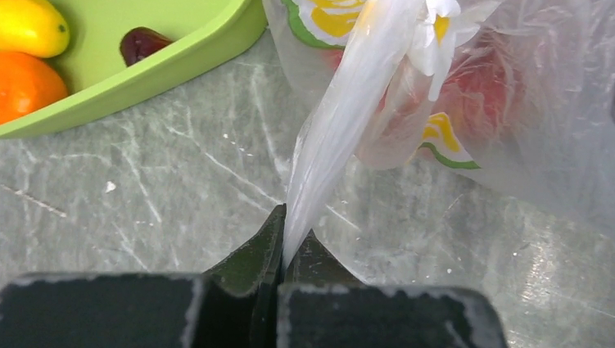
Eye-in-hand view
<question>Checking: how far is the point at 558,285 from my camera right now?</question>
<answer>about 23.0 cm</answer>
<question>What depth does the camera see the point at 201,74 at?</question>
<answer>about 31.3 cm</answer>
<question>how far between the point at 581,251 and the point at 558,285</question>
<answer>about 2.7 cm</answer>
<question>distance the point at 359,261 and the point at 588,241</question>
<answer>about 15.1 cm</answer>
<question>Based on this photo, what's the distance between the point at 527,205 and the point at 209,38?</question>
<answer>about 24.1 cm</answer>
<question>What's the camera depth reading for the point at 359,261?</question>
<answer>about 27.0 cm</answer>
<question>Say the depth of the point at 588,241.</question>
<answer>about 22.7 cm</answer>
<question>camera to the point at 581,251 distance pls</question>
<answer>about 22.7 cm</answer>
